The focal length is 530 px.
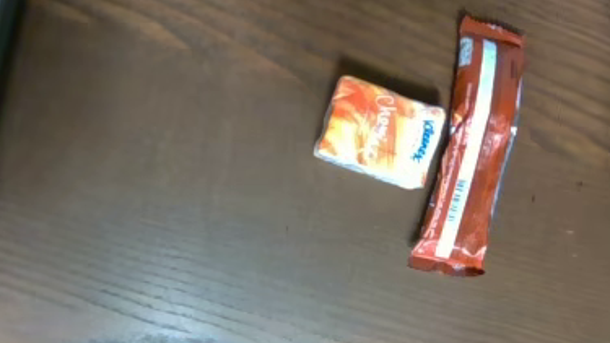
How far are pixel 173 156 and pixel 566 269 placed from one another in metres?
0.29

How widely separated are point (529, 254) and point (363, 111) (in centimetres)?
16.3

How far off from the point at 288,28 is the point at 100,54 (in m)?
0.12

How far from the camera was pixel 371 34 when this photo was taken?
0.36m

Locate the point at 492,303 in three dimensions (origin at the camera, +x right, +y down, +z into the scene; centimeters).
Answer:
(13.6, 9.5, 36.5)

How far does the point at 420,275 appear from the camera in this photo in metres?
0.36

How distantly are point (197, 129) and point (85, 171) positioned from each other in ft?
0.25

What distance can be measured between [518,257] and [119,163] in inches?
11.11

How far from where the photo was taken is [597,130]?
0.37 m

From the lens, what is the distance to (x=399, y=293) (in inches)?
14.27

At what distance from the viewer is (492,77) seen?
0.34 m

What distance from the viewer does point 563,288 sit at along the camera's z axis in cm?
36.8

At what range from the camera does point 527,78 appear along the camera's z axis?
0.37 meters

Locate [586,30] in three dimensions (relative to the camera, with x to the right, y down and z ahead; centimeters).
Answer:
(20.4, -10.3, 37.2)

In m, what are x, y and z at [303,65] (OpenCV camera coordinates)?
(0.000, -0.070, 0.363)

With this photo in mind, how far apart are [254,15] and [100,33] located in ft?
0.32

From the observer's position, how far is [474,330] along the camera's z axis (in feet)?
1.20

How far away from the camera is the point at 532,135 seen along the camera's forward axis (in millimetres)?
369
